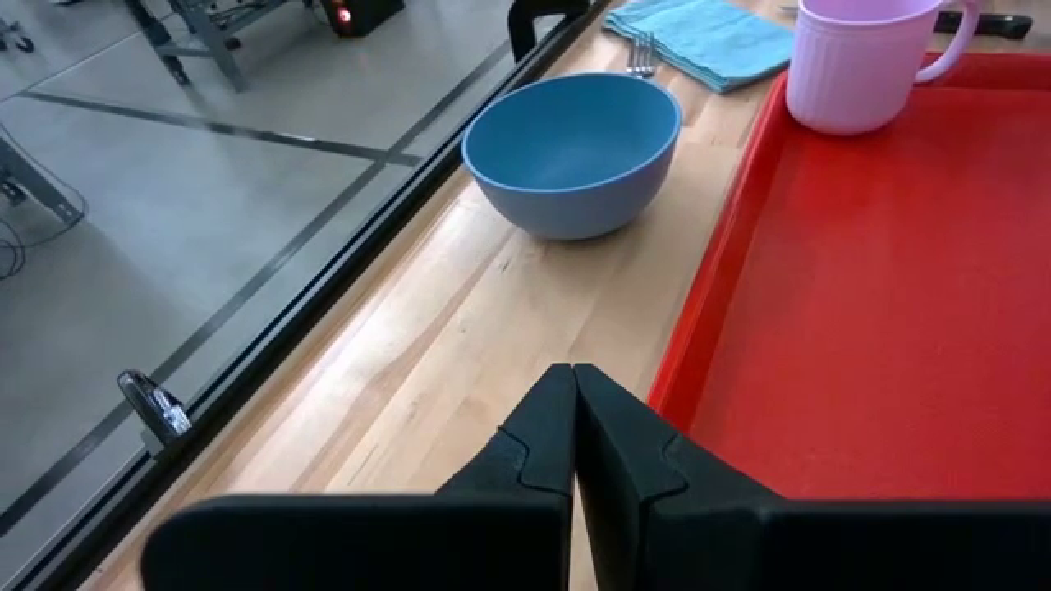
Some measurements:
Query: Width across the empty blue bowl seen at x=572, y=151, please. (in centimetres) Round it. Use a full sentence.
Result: Measured across, the empty blue bowl seen at x=572, y=151 comes to 14 centimetres.
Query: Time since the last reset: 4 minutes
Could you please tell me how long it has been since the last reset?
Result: It has been 4 minutes since the last reset.
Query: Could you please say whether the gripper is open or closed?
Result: The gripper is closed, with its fingertips together.
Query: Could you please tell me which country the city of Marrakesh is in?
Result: It is in Morocco.
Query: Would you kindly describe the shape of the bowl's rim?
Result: The bowl's rim is round.
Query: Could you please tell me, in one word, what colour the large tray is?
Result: Red
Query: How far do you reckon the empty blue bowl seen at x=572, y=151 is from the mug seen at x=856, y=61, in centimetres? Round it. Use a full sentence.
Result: Between the empty blue bowl seen at x=572, y=151 and the mug seen at x=856, y=61, the distance is 21 centimetres.
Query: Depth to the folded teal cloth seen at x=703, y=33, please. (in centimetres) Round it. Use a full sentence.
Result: The folded teal cloth seen at x=703, y=33 appears at a camera distance of 57 centimetres.
